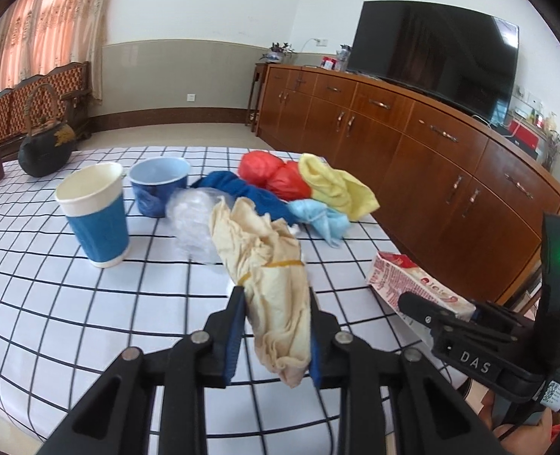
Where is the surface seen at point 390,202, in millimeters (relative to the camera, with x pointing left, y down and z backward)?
(-540, -127, -1040)

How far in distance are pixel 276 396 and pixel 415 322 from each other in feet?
0.395

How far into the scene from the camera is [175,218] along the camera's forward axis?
0.658 ft

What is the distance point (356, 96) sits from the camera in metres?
1.084

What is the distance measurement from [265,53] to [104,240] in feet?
9.115

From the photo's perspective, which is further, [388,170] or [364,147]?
[364,147]

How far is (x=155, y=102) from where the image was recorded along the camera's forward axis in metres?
1.954

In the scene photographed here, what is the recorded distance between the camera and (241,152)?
47.7 cm

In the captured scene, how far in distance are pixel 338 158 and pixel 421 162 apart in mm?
547

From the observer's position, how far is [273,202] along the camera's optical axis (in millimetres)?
257

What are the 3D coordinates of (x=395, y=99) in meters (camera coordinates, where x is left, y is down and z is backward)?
(-0.556, -0.611, -0.884)

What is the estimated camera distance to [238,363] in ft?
0.476

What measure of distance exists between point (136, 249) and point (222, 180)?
122mm

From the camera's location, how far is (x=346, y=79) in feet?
3.652

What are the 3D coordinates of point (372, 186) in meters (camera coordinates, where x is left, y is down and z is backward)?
(-0.482, -0.214, -1.123)

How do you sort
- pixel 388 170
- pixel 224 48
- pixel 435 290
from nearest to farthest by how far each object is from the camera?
pixel 435 290, pixel 388 170, pixel 224 48

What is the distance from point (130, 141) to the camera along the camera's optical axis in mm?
1658

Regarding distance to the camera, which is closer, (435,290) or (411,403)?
(411,403)

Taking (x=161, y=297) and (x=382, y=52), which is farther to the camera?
(x=382, y=52)

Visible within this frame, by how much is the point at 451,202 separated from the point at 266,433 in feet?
3.237

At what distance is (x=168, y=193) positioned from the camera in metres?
0.236

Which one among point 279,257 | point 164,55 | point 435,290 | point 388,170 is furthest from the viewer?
point 164,55

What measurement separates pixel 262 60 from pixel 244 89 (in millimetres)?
415
